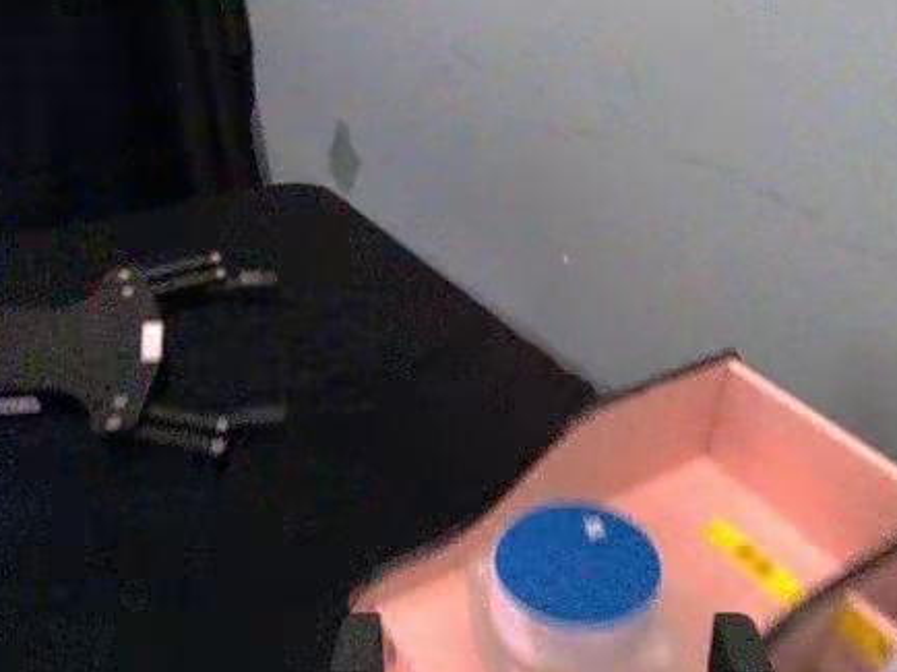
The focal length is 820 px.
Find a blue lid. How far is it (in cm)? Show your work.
Location: (577, 565)
Edges: (495, 565), (660, 565)
Size in the image = 660 - 495 = 165 px
Physical size ≈ 5.0 cm
Distance = focal length × physical size / size in the image = 820 × 5.0 / 165 = 24.8 cm
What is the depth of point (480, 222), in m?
0.635
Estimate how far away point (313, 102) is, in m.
0.813
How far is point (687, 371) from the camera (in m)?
0.343
